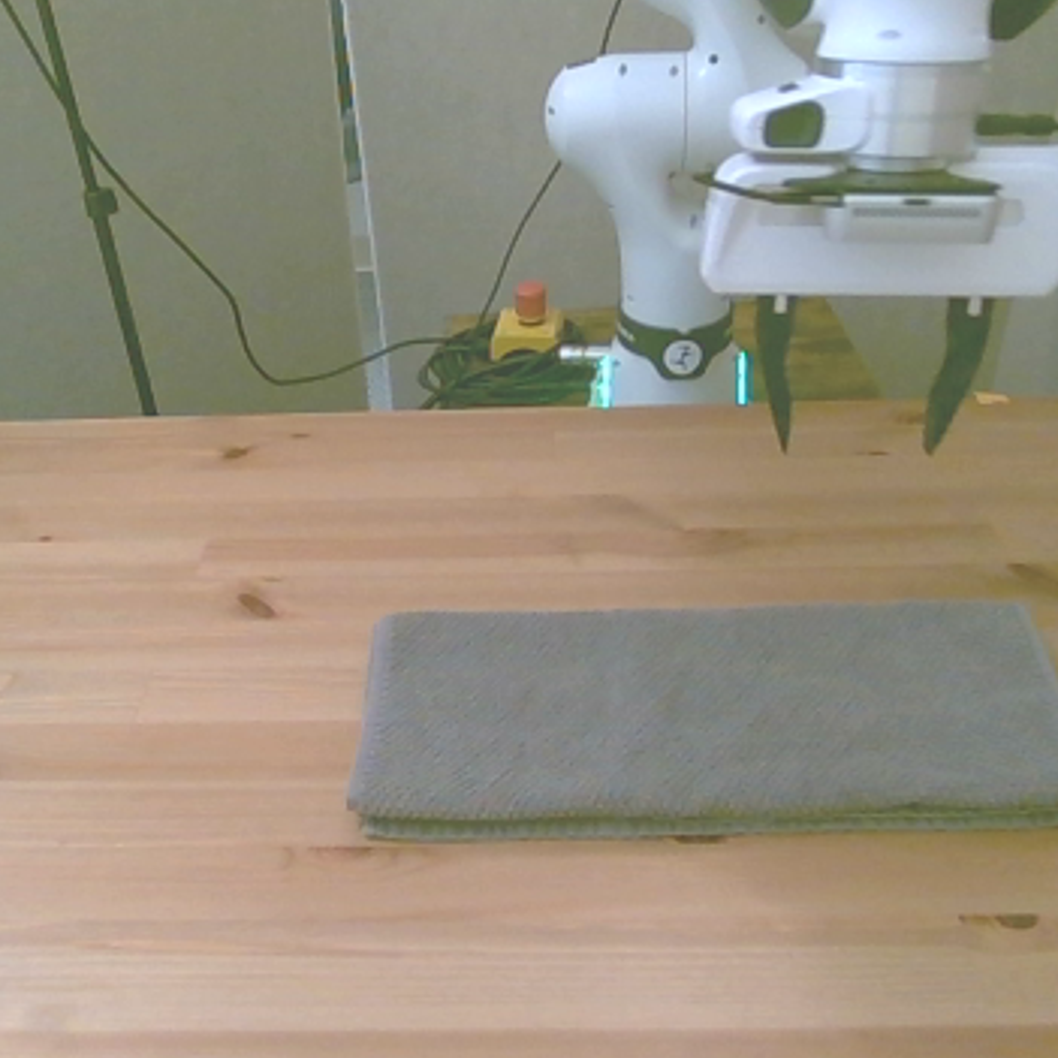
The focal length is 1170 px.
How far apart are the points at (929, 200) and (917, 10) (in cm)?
10.3
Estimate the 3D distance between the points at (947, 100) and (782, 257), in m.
0.114
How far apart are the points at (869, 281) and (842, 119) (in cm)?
9.6
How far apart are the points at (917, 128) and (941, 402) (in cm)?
16.9
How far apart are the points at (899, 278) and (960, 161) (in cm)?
6.8
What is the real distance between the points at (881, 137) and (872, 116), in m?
0.012
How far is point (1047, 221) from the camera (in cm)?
62.7
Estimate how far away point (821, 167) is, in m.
0.616
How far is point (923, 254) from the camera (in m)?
0.641
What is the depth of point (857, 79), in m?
0.591
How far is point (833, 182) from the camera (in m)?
0.624
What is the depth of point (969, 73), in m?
0.583
